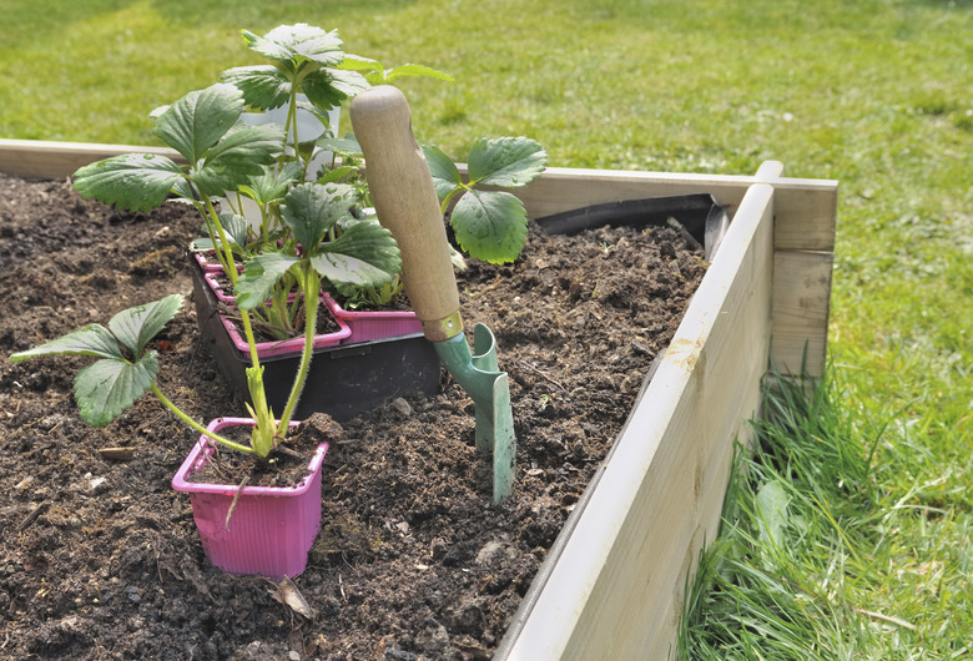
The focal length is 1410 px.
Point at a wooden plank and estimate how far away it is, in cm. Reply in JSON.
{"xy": [727, 190], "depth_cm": 114.5}
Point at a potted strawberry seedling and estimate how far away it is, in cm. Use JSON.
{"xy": [268, 432], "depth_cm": 79.3}
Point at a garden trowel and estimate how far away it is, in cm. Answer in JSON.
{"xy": [433, 268], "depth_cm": 79.1}
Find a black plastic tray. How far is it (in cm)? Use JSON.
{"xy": [329, 366], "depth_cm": 88.5}
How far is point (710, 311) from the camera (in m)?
0.932
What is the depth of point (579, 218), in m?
1.171
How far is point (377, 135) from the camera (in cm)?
74.5
